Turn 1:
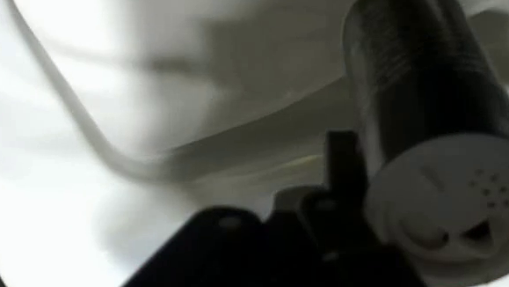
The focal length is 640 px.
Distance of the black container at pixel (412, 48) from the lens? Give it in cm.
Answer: The estimated depth of the black container at pixel (412, 48) from the camera is 15.7 centimeters.
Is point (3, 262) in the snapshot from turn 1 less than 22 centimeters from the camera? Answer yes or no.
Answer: No.
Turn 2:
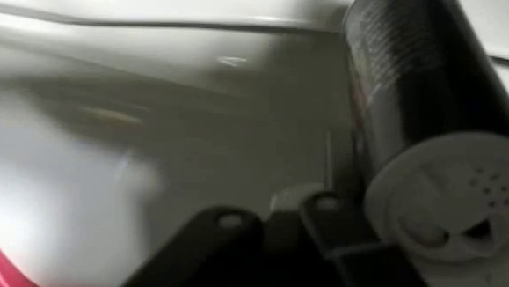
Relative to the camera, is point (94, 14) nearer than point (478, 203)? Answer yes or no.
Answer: No.
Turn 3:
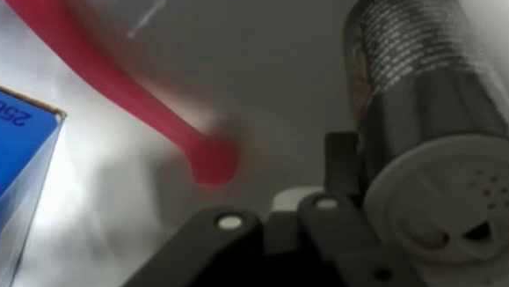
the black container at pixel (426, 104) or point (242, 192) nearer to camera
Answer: Comparing the black container at pixel (426, 104) and point (242, 192), the smaller distance from the camera belongs to the black container at pixel (426, 104).
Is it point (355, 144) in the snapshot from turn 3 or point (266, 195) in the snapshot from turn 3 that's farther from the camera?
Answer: Out of point (355, 144) in the snapshot from turn 3 and point (266, 195) in the snapshot from turn 3, the one further from the camera is point (266, 195) in the snapshot from turn 3.
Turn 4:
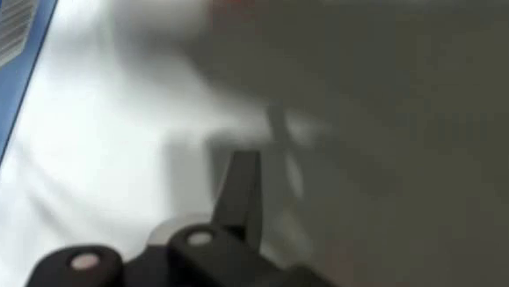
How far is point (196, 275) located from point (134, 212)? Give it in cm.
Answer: The direct distance between point (196, 275) and point (134, 212) works out to 22.4 centimeters.
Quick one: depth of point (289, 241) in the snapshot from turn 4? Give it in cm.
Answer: The scene depth at point (289, 241) in the snapshot from turn 4 is 30.8 centimeters.
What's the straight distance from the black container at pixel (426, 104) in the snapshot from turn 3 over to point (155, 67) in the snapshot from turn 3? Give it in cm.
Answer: Point (155, 67) in the snapshot from turn 3 lies at a distance from the black container at pixel (426, 104) in the snapshot from turn 3 of about 12.5 centimeters.
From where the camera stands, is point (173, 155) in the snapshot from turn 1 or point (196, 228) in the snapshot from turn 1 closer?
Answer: Checking point (173, 155) in the snapshot from turn 1 against point (196, 228) in the snapshot from turn 1, the one with less depth is point (196, 228) in the snapshot from turn 1.
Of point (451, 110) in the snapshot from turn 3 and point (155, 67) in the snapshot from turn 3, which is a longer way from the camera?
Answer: Comparing point (155, 67) in the snapshot from turn 3 and point (451, 110) in the snapshot from turn 3, the more distant object is point (155, 67) in the snapshot from turn 3.
